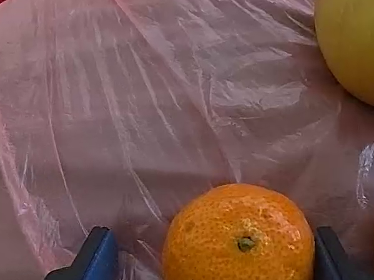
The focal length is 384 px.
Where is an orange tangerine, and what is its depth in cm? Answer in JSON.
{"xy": [238, 261], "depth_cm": 9.1}
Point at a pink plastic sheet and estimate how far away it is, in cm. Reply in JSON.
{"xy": [176, 90], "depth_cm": 14.2}
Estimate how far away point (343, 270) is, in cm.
8.8
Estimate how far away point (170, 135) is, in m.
0.13
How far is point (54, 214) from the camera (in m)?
0.12
